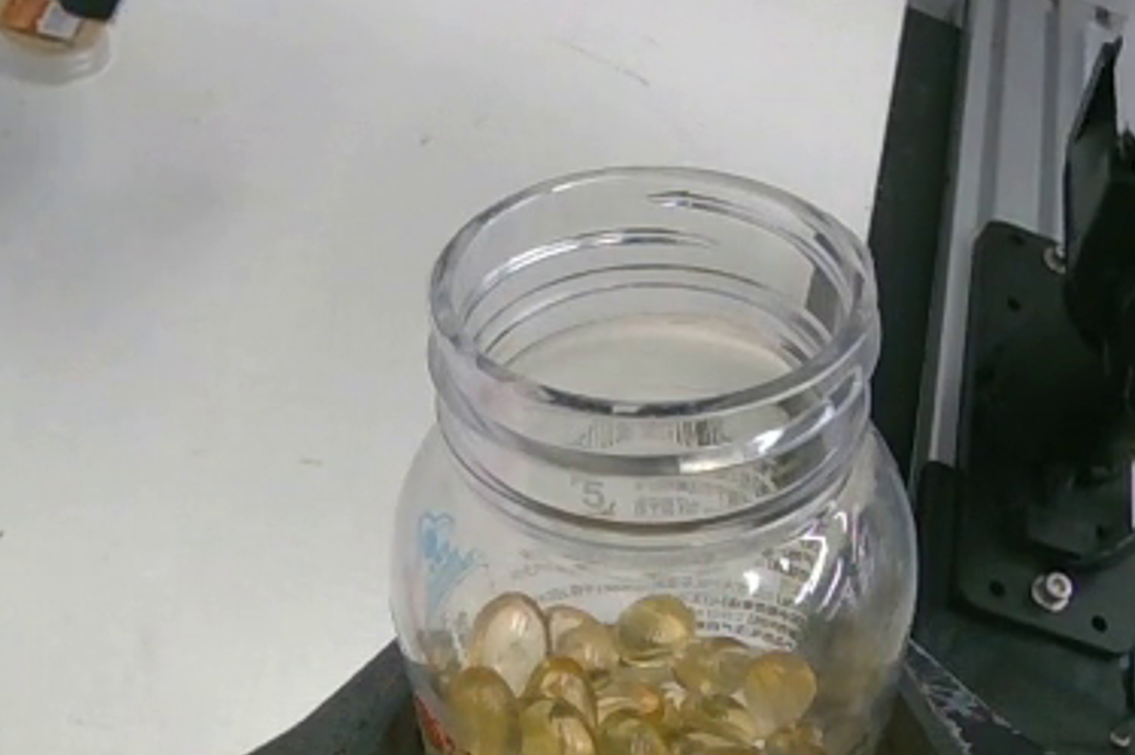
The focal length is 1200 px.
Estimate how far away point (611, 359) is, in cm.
11.6
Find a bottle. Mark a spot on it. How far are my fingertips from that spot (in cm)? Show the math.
Where the fingertips would meet: at (661, 658), depth ≈ 14.9 cm
Bottle: at (657, 550), depth ≈ 10.0 cm
Ahead = object depth − fingertip depth = 10.0 − 14.9 = -4.9 cm
Right of the fingertips ≈ 0.0 cm
Down from the fingertips ≈ -1.5 cm
Total distance = √(ahead² + right² + down²) = √((-4.9)² + 0.0² + (-1.5)²) = 5.1 cm
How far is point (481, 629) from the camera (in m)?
0.107
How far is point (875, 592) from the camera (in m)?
0.114
